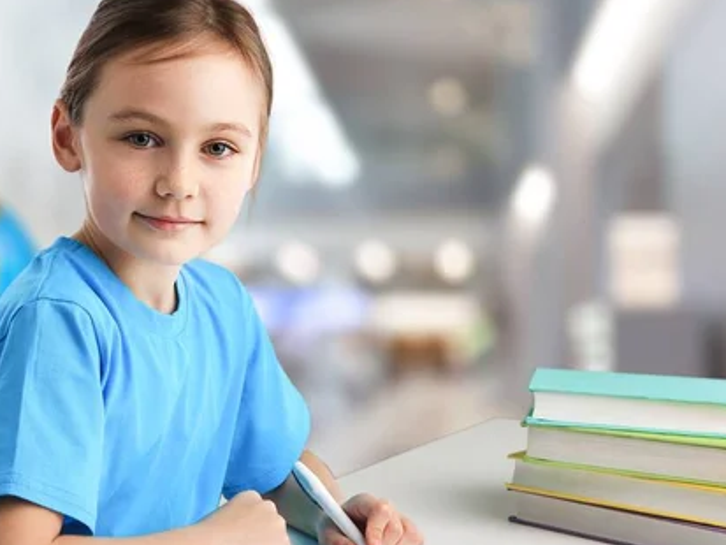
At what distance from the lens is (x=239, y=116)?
0.71 meters

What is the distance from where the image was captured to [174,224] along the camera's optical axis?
2.30 ft

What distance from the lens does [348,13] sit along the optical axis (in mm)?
3965

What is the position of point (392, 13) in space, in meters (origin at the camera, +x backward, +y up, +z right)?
(-3.95, 0.97, 0.11)

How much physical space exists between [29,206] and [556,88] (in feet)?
7.67

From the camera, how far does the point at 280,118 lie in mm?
3871

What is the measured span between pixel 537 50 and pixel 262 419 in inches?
137

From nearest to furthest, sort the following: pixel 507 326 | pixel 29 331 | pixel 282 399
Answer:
pixel 29 331, pixel 282 399, pixel 507 326

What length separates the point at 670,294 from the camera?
3.84 meters

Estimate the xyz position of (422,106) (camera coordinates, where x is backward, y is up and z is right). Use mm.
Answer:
(-3997, 627, 225)

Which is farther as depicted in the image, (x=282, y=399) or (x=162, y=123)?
(x=282, y=399)

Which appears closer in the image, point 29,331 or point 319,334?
point 29,331

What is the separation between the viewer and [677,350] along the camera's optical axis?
129 inches

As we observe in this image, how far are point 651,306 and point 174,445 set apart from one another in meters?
2.89

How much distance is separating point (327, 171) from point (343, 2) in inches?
25.1

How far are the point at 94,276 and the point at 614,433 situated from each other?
15.1 inches

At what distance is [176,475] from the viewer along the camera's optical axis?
2.49 ft

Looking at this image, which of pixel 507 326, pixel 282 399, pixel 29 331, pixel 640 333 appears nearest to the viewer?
pixel 29 331

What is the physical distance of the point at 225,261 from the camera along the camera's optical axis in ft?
12.4

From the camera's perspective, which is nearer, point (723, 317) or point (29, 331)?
point (29, 331)

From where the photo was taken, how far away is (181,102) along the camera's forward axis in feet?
2.23

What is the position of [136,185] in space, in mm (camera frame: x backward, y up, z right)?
(-685, 57, -148)

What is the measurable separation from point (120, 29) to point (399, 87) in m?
3.38
